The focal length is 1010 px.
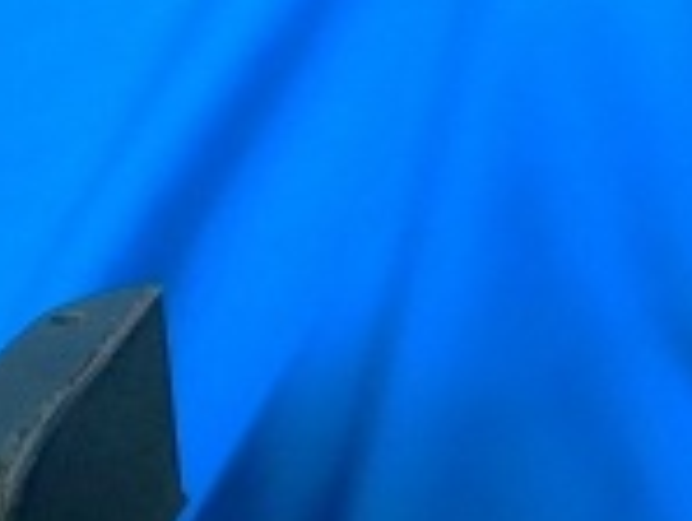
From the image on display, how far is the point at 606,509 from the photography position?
0.432ft

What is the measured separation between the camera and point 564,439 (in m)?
0.134

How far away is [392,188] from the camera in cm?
14.5

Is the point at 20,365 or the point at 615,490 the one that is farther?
the point at 615,490

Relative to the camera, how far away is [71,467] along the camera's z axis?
0.082 m

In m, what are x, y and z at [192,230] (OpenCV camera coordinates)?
(-0.022, -0.004, 0.149)

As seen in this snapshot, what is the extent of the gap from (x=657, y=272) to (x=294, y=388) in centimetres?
5.2

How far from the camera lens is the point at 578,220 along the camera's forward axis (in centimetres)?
13.8

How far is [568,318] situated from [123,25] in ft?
0.264

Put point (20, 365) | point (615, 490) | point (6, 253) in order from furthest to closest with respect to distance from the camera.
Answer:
point (6, 253), point (615, 490), point (20, 365)

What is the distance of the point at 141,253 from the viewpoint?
148 mm

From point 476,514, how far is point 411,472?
0.011 metres

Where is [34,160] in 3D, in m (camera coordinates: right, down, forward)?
(-0.047, -0.015, 0.159)

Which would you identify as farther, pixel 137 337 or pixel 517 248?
pixel 517 248

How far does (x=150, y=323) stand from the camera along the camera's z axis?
0.326 feet

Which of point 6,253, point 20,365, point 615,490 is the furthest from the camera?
point 6,253

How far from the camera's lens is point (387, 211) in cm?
14.4

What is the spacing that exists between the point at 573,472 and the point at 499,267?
0.098ft

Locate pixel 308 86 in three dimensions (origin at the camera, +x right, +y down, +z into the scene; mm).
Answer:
(-5, -25, 150)

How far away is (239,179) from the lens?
0.150m

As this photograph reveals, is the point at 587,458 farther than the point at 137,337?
Yes

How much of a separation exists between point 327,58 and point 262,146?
0.63 inches
